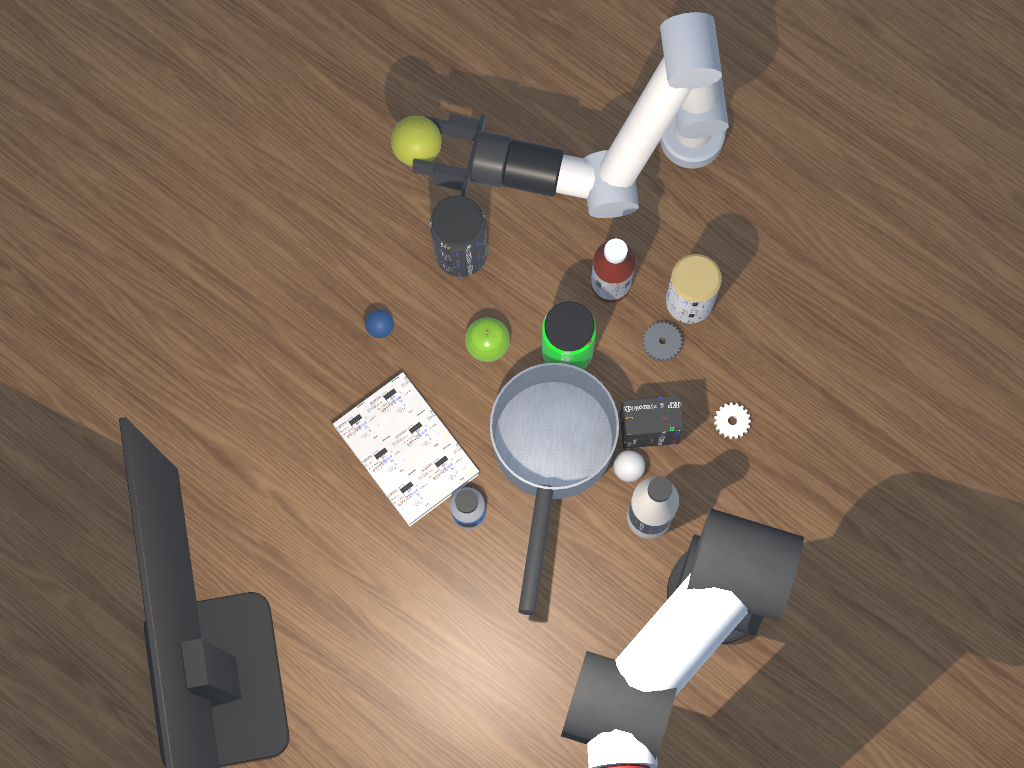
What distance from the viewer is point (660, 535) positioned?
8.547 feet

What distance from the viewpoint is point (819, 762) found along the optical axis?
8.342 feet

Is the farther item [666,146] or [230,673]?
[666,146]

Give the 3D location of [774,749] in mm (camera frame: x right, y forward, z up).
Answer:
(345, 2547, -480)

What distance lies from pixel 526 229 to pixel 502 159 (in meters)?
0.146

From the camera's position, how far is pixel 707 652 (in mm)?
2225

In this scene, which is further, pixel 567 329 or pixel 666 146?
pixel 666 146

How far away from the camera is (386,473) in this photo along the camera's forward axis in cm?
261.0

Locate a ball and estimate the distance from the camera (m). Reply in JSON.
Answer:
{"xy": [379, 323], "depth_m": 2.638}

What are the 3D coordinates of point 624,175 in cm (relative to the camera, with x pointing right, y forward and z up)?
(14.9, 256.8, 27.6)

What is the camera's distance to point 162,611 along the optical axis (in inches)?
87.56

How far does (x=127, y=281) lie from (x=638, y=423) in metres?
0.742

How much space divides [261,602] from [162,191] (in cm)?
59.9

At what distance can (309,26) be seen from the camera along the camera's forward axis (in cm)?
277.6

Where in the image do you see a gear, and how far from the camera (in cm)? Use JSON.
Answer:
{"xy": [729, 428], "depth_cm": 263.4}

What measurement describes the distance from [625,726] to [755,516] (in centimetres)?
50.4

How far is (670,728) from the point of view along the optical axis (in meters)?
2.554

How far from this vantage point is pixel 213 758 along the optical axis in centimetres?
240.8
